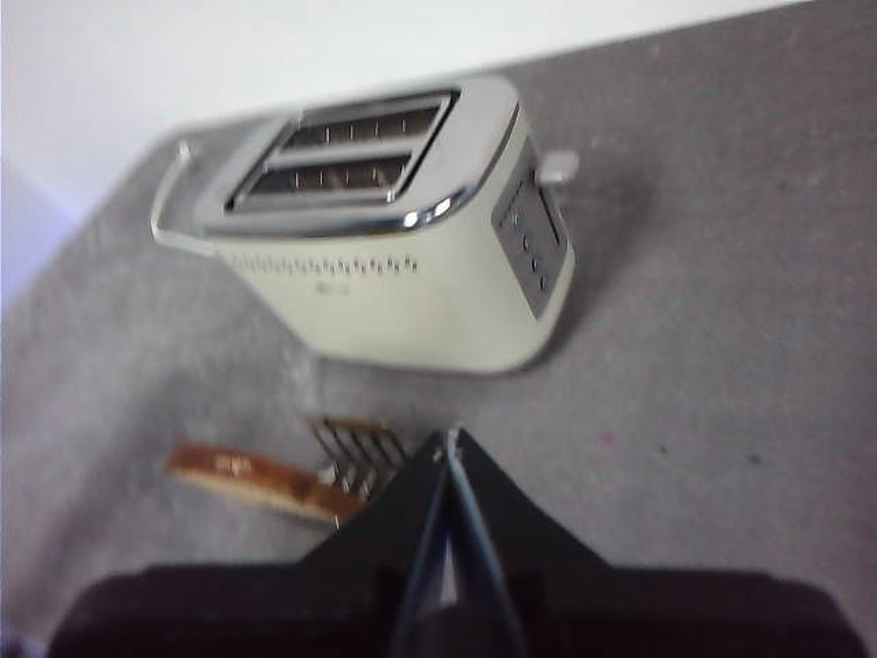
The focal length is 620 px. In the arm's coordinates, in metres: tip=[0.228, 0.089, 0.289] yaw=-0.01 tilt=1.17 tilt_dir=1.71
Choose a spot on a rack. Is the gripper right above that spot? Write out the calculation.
Rack: at (359, 447)
Going straight down, the gripper lands: below the image
Gap right in the image ~ -0.163 m
Gap up in the image ~ 0.199 m
Image right, in the arm's axes = (cos(yaw), sin(yaw)) = (cos(-0.01), sin(-0.01)) = (1.000, -0.010)
Image up, in the arm's axes = (-sin(yaw), cos(yaw)) = (0.010, 1.000)
Move = gap right * image right + gap up * image up = -0.163 * (1.000, -0.010) + 0.199 * (0.010, 1.000) = (-0.161, 0.201) m
Goal = tip + move = (0.228, 0.089) + (-0.161, 0.201) = (0.067, 0.290) m
Length of the move = sqrt((-0.161)**2 + 0.201**2) = 0.258 m
Lined up (within 0.02 m)? 0.258 >= 0.02, so no
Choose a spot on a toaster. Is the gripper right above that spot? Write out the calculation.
Toaster: at (398, 288)
Going straight down, the gripper lands: below the image
Gap right in the image ~ -0.088 m
Gap up in the image ~ 0.238 m
Image right, in the arm's axes = (cos(yaw), sin(yaw)) = (cos(-0.01), sin(-0.01)) = (1.000, -0.010)
Image up, in the arm's axes = (-sin(yaw), cos(yaw)) = (0.010, 1.000)
Move = gap right * image right + gap up * image up = -0.088 * (1.000, -0.010) + 0.238 * (0.010, 1.000) = (-0.086, 0.239) m
Goal = tip + move = (0.228, 0.089) + (-0.086, 0.239) = (0.142, 0.328) m
Length of the move = sqrt((-0.086)**2 + 0.239**2) = 0.254 m
Lined up (within 0.02 m)? 0.254 >= 0.02, so no
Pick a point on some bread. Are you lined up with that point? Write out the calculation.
Bread: at (252, 476)
Going straight down, the gripper lands: below the image
Gap right in the image ~ -0.163 m
Gap up in the image ~ 0.110 m
Image right, in the arm's axes = (cos(yaw), sin(yaw)) = (cos(-0.01), sin(-0.01)) = (1.000, -0.010)
Image up, in the arm's axes = (-sin(yaw), cos(yaw)) = (0.010, 1.000)
Move = gap right * image right + gap up * image up = -0.163 * (1.000, -0.010) + 0.110 * (0.010, 1.000) = (-0.162, 0.112) m
Goal = tip + move = (0.228, 0.089) + (-0.162, 0.112) = (0.066, 0.201) m
Length of the move = sqrt((-0.162)**2 + 0.112**2) = 0.197 m
Lined up (within 0.02 m)? 0.197 >= 0.02, so no
